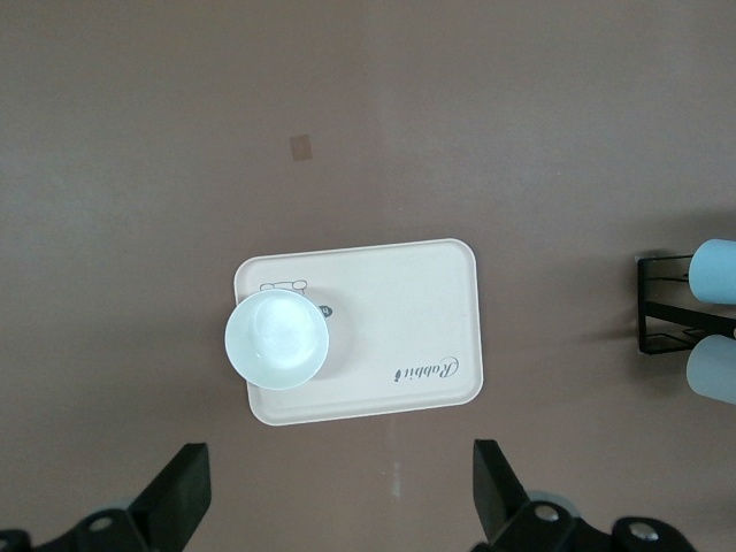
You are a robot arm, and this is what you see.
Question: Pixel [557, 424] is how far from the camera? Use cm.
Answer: 61.2 cm

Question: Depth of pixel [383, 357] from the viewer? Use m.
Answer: 0.584 m

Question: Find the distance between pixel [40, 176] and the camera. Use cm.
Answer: 53.4 cm

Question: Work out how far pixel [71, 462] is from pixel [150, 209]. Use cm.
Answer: 34.5 cm

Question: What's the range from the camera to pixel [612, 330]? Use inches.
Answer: 23.8 in

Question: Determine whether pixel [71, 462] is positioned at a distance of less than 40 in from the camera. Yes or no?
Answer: Yes

